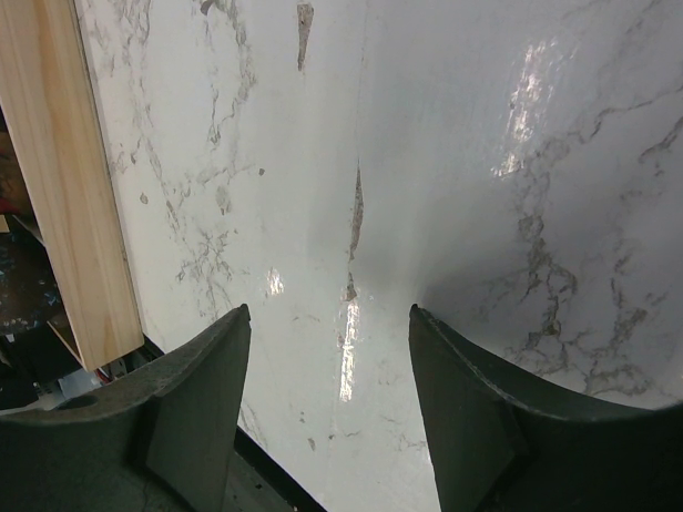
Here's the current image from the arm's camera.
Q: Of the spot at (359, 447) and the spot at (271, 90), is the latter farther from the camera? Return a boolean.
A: False
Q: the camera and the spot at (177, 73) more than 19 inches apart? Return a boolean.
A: False
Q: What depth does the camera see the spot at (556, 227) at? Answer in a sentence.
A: The z-distance from the camera to the spot at (556, 227) is 4.4 inches.
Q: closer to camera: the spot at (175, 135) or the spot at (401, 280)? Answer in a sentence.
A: From the camera's viewpoint, the closer of the spot at (175, 135) and the spot at (401, 280) is the spot at (401, 280).
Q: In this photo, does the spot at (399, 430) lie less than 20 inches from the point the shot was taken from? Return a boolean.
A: True
